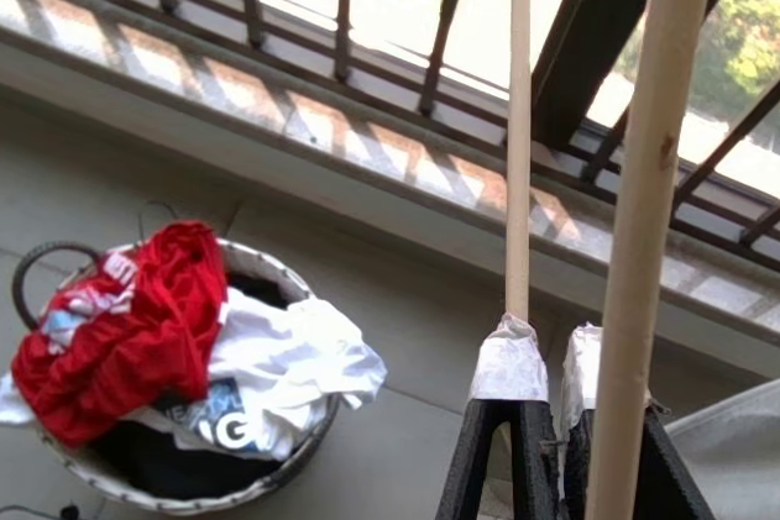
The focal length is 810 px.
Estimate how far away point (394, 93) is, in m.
1.12
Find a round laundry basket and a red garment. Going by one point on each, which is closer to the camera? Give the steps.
Round laundry basket: pixel (247, 262), depth ≈ 104.3 cm
Red garment: pixel (99, 367), depth ≈ 89.0 cm
Compare the depths: 89.0 < 104.3
Answer: red garment
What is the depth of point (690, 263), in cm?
119.7
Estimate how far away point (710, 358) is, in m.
1.39
